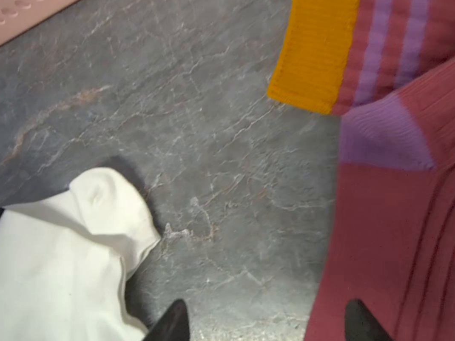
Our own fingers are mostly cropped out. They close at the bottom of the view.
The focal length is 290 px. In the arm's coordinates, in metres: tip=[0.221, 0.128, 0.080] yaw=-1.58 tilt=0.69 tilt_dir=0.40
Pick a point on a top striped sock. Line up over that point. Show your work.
Top striped sock: at (394, 57)
Going straight down, the gripper lands at: (303, 272)
Gap right in the picture ≈ 0.052 m
Gap up in the picture ≈ 0.108 m
Picture right, in the arm's axes = (cos(yaw), sin(yaw)) = (cos(-1.58), sin(-1.58)) = (-0.009, -1.000)
Picture up, in the arm's axes = (-sin(yaw), cos(yaw)) = (1.000, -0.009)
Move = gap right × picture right + gap up × picture up = 0.052 × (-0.009, -1.000) + 0.108 × (1.000, -0.009) = (0.108, -0.053) m
Target = tip + move = (0.221, 0.128) + (0.108, -0.053) = (0.329, 0.075) m
Distance to move = √(0.108² + (-0.053)²) = 0.120 m
Lined up before moving (within 0.02 m)? 0.120 ≥ 0.02, so no
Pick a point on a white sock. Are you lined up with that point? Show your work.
White sock: at (42, 262)
Going straight down, the gripper lands at: (303, 272)
Gap right in the picture ≈ -0.187 m
Gap up in the picture ≈ -0.006 m, after correcting for the viewing angle (in raw pixels, the point is above the landing spot)
Picture right, in the arm's axes = (cos(yaw), sin(yaw)) = (cos(-1.58), sin(-1.58)) = (-0.009, -1.000)
Picture up, in the arm's axes = (-sin(yaw), cos(yaw)) = (1.000, -0.009)
Move = gap right × picture right + gap up × picture up = -0.187 × (-0.009, -1.000) + (-0.006) × (1.000, -0.009) = (-0.004, 0.187) m
Target = tip + move = (0.221, 0.128) + (-0.004, 0.187) = (0.217, 0.315) m
Distance to move = √((-0.004)² + 0.187²) = 0.187 m
Lined up (within 0.02 m)? 0.187 ≥ 0.02, so no
